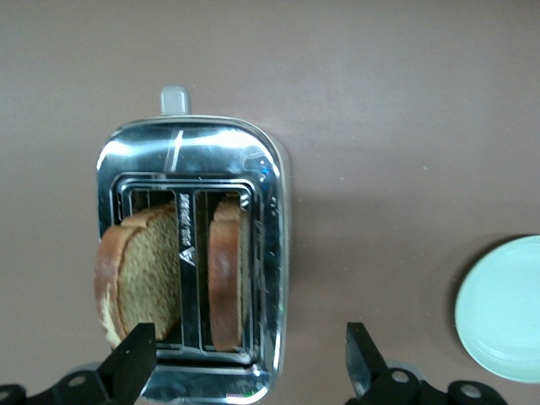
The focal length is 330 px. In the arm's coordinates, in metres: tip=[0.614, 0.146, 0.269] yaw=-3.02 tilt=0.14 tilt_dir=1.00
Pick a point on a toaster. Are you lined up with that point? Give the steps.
Toaster: at (179, 158)
Where the gripper would land: (269, 262)
Error right in the picture ~ -0.068 m
Error up in the picture ~ 0.082 m
Picture right, in the arm's axes = (cos(yaw), sin(yaw)) = (cos(-3.02), sin(-3.02)) = (-0.993, -0.121)
Picture up, in the arm's axes = (-sin(yaw), cos(yaw)) = (0.121, -0.993)
Move = error right * picture right + error up * picture up = -0.068 * (-0.993, -0.121) + 0.082 * (0.121, -0.993) = (0.077, -0.073) m
Target = tip + move = (0.614, 0.146) + (0.077, -0.073) = (0.691, 0.073) m
Distance to move = sqrt(0.077**2 + (-0.073)**2) = 0.106 m
Lined up (within 0.02 m)? 0.106 >= 0.02, so no
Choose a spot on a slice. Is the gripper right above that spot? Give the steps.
Slice: at (137, 266)
Where the gripper would land: (269, 262)
Error right in the picture ~ -0.095 m
Error up in the picture ~ 0.006 m
Picture right, in the arm's axes = (cos(yaw), sin(yaw)) = (cos(-3.02), sin(-3.02)) = (-0.993, -0.121)
Picture up, in the arm's axes = (-sin(yaw), cos(yaw)) = (0.121, -0.993)
Move = error right * picture right + error up * picture up = -0.095 * (-0.993, -0.121) + 0.006 * (0.121, -0.993) = (0.095, 0.006) m
Target = tip + move = (0.614, 0.146) + (0.095, 0.006) = (0.709, 0.152) m
Distance to move = sqrt(0.095**2 + 0.006**2) = 0.095 m
Lined up (within 0.02 m)? 0.095 >= 0.02, so no
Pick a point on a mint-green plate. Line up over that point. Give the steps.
Mint-green plate: at (498, 304)
Where the gripper would land: (269, 262)
Error right in the picture ~ 0.284 m
Error up in the picture ~ -0.124 m
Picture right, in the arm's axes = (cos(yaw), sin(yaw)) = (cos(-3.02), sin(-3.02)) = (-0.993, -0.121)
Picture up, in the arm's axes = (-sin(yaw), cos(yaw)) = (0.121, -0.993)
Move = error right * picture right + error up * picture up = 0.284 * (-0.993, -0.121) + (-0.124) * (0.121, -0.993) = (-0.297, 0.089) m
Target = tip + move = (0.614, 0.146) + (-0.297, 0.089) = (0.317, 0.235) m
Distance to move = sqrt((-0.297)**2 + 0.089**2) = 0.310 m
Lined up before moving (within 0.02 m)? 0.310 >= 0.02, so no
